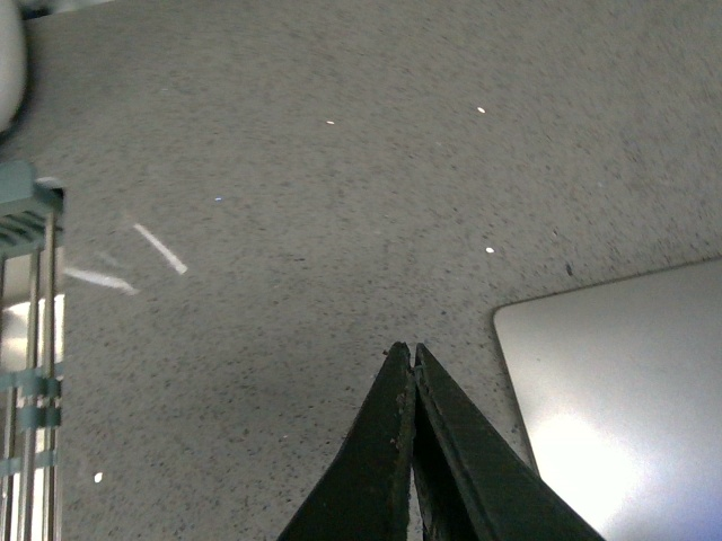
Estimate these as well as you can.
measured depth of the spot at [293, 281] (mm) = 310
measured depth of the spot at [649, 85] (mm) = 335
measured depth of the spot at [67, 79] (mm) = 390
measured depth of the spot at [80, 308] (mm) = 319
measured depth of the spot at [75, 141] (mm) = 368
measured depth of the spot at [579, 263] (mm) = 296
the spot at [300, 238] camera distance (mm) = 319
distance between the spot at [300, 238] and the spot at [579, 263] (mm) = 189
